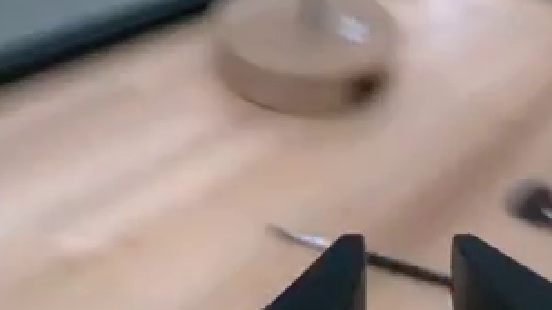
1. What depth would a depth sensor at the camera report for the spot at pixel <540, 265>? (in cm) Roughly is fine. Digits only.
32
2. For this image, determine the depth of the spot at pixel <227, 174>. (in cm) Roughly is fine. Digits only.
37
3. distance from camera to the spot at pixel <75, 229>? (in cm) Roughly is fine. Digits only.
33
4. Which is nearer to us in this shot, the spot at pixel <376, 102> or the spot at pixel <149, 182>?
spot at pixel <149, 182>
